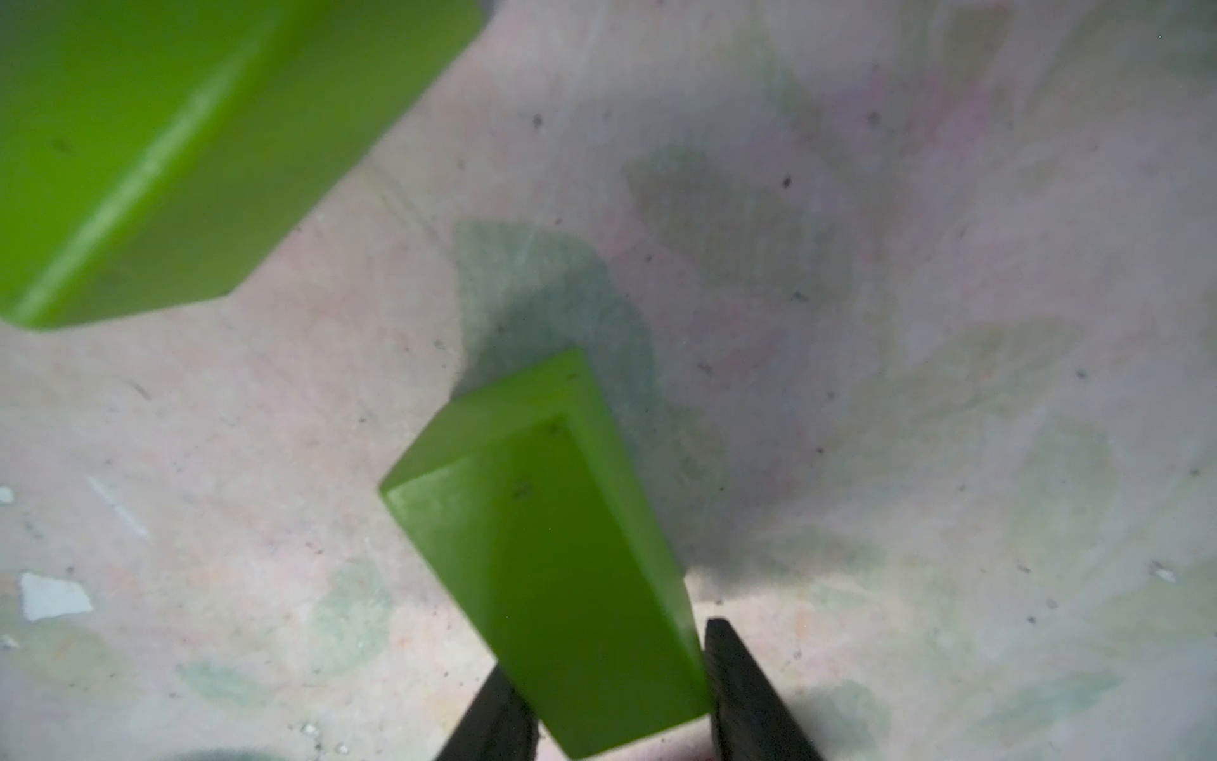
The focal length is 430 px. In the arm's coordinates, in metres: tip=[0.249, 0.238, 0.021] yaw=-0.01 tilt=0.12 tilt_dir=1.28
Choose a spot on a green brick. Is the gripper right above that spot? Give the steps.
Green brick: pixel (513, 495)
Spot straight below the gripper: (613, 633)
Error right in the picture ≈ -0.015 m
Error up in the picture ≈ 0.046 m
Picture right, in the arm's axes = (cos(yaw), sin(yaw)) = (cos(-0.01), sin(-0.01)) = (1.000, -0.010)
Picture up, in the arm's axes = (-sin(yaw), cos(yaw)) = (0.010, 1.000)
Move = error right * picture right + error up * picture up = -0.015 * (1.000, -0.010) + 0.046 * (0.010, 1.000) = (-0.015, 0.046) m
New position = tip + move = (0.249, 0.238) + (-0.015, 0.046) = (0.234, 0.284) m
Length of the move = sqrt((-0.015)^2 + 0.046^2) = 0.048 m
Lined up (within 0.02 m)? 0.048 >= 0.02, so no
